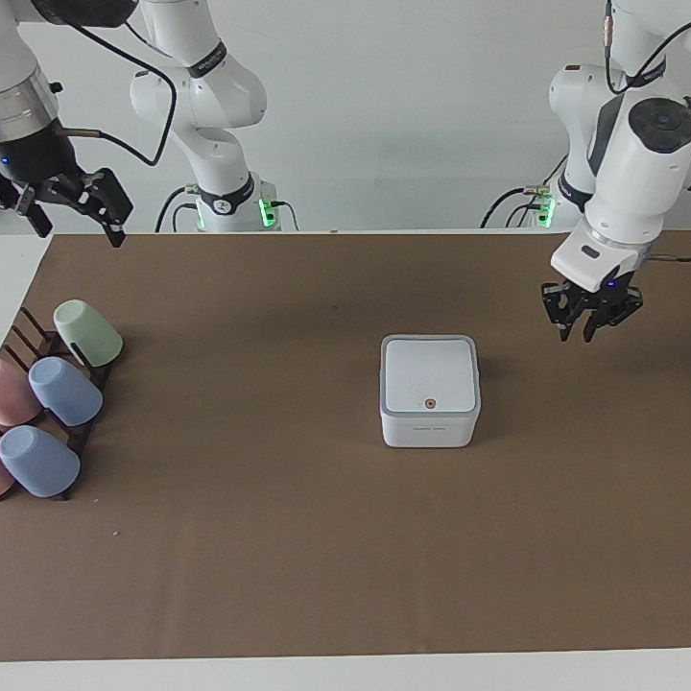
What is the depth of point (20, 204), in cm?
65.0
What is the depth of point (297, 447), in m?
0.954
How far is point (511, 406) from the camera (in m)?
1.011
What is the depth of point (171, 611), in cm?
80.7
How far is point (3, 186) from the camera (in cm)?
65.0
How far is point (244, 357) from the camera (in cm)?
105.5
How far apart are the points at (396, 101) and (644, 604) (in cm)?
141.6
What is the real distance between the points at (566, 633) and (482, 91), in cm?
141.3
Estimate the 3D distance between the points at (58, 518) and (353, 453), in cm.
44.7
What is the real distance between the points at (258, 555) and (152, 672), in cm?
18.9
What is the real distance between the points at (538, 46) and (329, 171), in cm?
71.2
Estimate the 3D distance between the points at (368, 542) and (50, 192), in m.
0.604
